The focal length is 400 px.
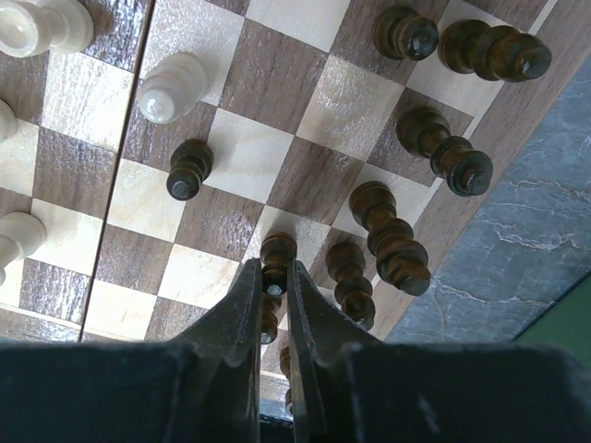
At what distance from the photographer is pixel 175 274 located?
175mm

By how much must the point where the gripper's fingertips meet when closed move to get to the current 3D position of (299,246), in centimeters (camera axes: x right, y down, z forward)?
(0.9, -0.7, 2.4)

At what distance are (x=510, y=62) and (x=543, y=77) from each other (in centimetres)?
5.3

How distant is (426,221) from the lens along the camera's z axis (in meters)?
0.171

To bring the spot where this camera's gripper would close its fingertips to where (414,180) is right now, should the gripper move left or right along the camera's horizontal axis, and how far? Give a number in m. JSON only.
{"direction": "right", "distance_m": 0.055}

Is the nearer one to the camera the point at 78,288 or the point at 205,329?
the point at 205,329

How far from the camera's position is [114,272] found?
17.3 centimetres

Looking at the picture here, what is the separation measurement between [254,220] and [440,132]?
3.07 inches

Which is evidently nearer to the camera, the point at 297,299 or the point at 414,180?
the point at 297,299

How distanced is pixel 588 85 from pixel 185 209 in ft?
0.582

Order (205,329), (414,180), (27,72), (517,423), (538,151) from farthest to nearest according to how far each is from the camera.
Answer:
(538,151)
(414,180)
(27,72)
(205,329)
(517,423)

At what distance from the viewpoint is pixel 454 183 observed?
0.113 m

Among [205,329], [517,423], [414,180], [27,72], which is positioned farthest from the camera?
[414,180]

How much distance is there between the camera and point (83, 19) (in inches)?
4.77

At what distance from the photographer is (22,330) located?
0.187 m

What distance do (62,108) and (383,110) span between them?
0.115 metres

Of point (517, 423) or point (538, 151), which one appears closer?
point (517, 423)

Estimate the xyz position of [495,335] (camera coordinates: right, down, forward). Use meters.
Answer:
(0.120, 0.069, 0.242)

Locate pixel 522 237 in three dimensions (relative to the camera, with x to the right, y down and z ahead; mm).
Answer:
(117, 8, 208)

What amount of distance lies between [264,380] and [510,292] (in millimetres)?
145

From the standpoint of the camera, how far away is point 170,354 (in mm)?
34

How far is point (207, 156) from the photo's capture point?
0.144m

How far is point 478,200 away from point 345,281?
0.067 m

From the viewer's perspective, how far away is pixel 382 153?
0.154 m

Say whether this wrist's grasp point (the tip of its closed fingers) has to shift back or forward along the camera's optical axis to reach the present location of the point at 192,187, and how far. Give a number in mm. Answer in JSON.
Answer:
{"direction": "back", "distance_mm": 22}

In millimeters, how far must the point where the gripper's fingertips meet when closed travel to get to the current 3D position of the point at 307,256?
29

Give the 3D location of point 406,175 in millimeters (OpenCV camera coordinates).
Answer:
(44, -18, 160)
